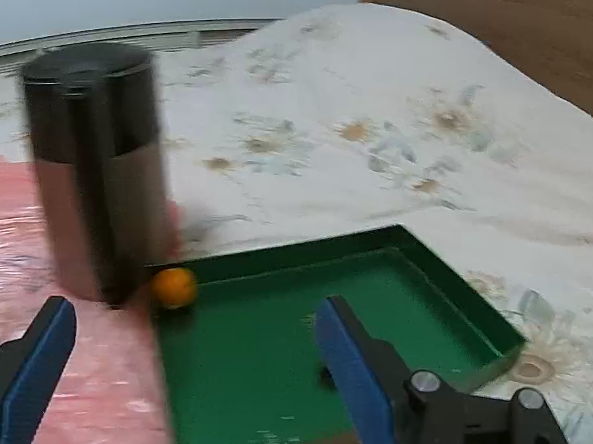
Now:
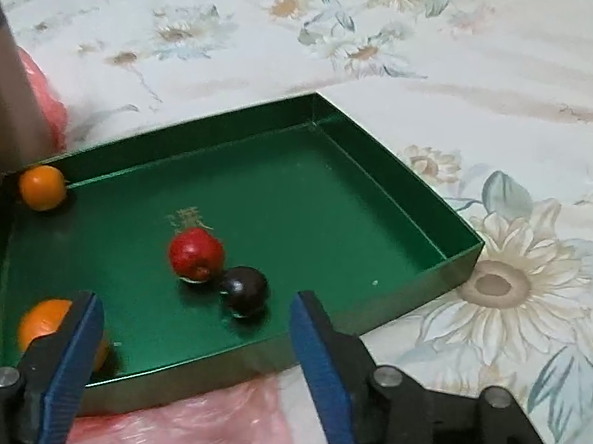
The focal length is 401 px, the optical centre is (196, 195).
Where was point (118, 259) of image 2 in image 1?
[269, 352]
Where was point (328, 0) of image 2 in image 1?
[390, 129]
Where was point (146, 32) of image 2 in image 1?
[231, 139]
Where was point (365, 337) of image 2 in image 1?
hidden
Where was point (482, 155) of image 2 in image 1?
[519, 277]
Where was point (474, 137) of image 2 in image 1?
[513, 263]
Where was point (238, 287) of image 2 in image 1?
hidden
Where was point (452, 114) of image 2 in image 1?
[496, 244]
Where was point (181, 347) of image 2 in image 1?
[336, 419]
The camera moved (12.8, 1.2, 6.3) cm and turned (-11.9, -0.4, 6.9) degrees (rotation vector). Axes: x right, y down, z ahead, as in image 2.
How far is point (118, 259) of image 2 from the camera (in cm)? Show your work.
Match in image 1: (269, 352)
Lens distortion: too large to triangulate
Depth by eye ≈ 26.7 cm
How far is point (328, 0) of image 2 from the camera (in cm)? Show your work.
Match in image 1: (390, 129)
Lens distortion: too large to triangulate
Depth by eye ≈ 55.6 cm
